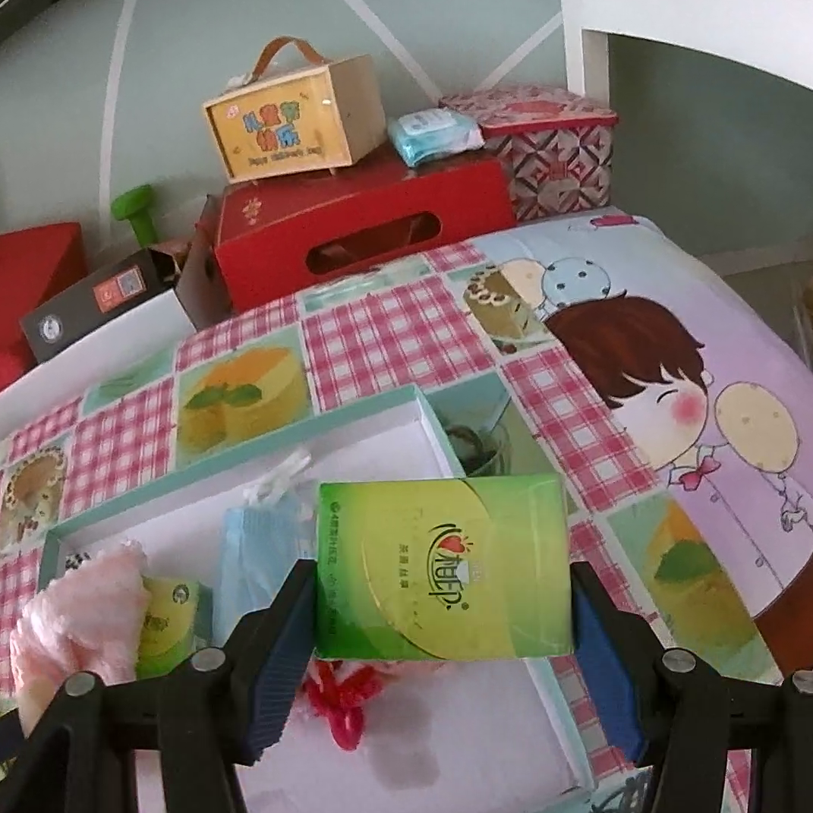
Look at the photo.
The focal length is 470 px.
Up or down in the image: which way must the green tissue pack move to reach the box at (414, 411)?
up

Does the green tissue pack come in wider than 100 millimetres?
No

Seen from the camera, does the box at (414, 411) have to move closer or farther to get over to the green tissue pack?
closer

